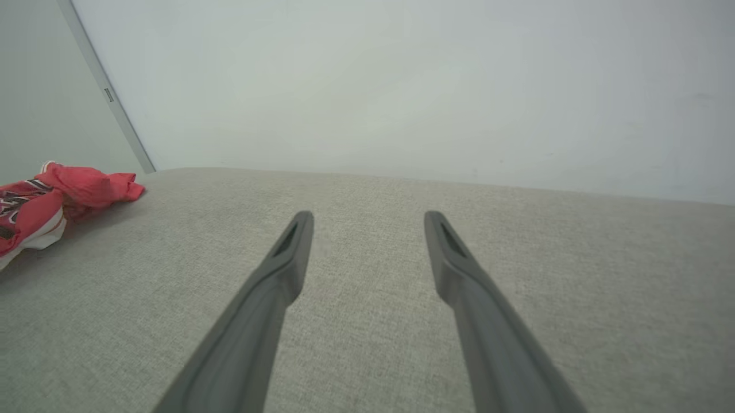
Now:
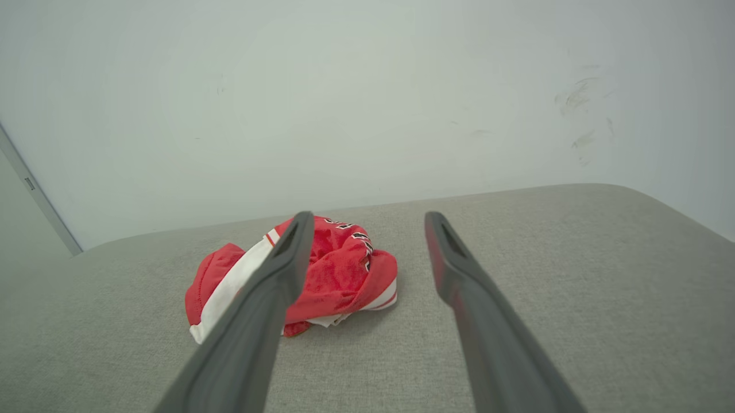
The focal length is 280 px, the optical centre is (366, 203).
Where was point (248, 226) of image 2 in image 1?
[318, 183]
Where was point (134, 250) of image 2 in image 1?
[185, 186]
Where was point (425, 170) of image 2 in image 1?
[580, 144]
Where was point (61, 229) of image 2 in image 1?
[138, 147]
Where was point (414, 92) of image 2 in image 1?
[605, 13]
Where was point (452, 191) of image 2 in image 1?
[614, 183]
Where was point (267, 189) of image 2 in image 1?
[347, 136]
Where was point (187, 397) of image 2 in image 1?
on the gripper
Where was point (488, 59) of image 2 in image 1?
out of view
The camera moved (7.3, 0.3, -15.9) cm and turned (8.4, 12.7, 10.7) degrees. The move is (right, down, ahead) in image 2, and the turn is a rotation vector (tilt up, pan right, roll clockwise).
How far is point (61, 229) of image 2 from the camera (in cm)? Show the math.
Match in image 1: (138, 147)
Lens distortion: too large to triangulate
Depth ~ 85.5 cm
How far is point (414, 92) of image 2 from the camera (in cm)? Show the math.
Match in image 1: (605, 13)
Lens distortion: too large to triangulate
Depth ~ 57.7 cm
